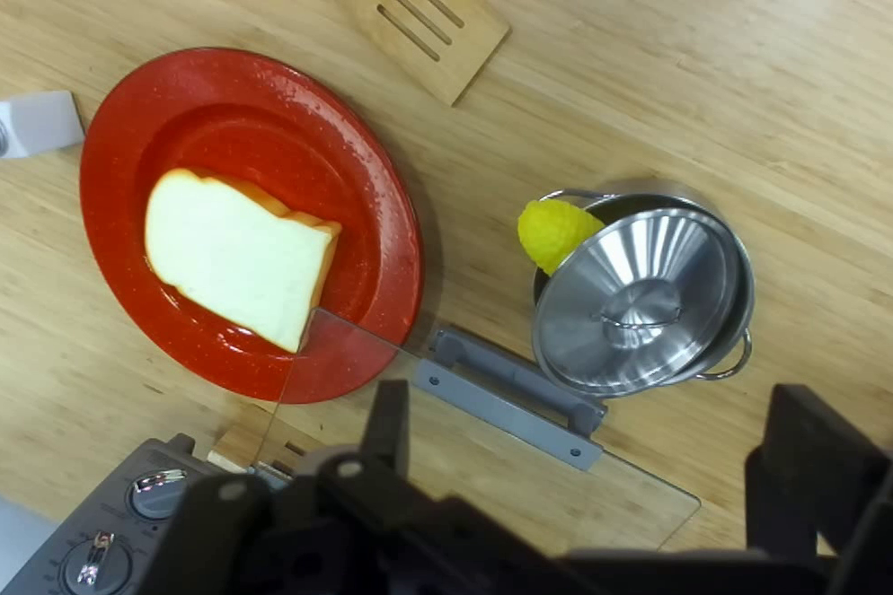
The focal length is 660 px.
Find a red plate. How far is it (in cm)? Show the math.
Pixel: (381, 224)
Opposite edges: (114, 88), (389, 362)
Size in the image = √((389 − 114)² + (362 − 88)²) = 388 px
True size ≈ 25.9 cm
Distance from the camera = focal length × true size ÷ size in the image = 660 × 25.9 ÷ 388 = 44.1 cm
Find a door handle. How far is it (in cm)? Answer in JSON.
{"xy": [507, 403], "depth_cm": 42.1}
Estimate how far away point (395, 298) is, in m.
0.458
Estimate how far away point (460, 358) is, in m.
0.456
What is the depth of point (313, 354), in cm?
49.1
